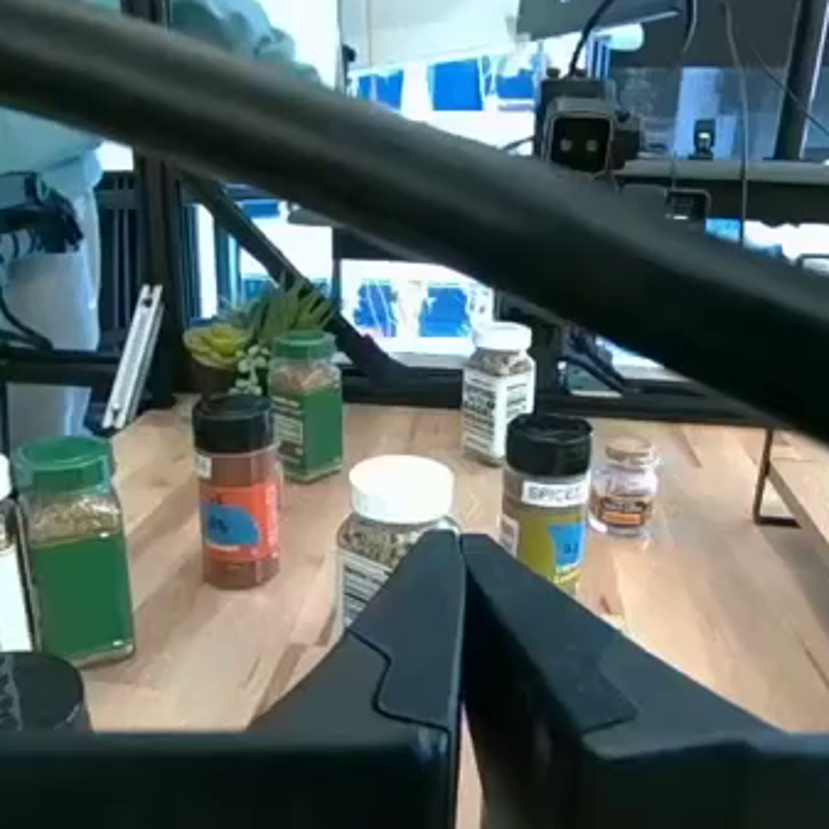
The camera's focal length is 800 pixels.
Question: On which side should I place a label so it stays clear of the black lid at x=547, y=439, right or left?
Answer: left

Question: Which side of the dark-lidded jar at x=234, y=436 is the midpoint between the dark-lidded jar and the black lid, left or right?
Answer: right

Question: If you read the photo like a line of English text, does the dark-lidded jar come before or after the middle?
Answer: before

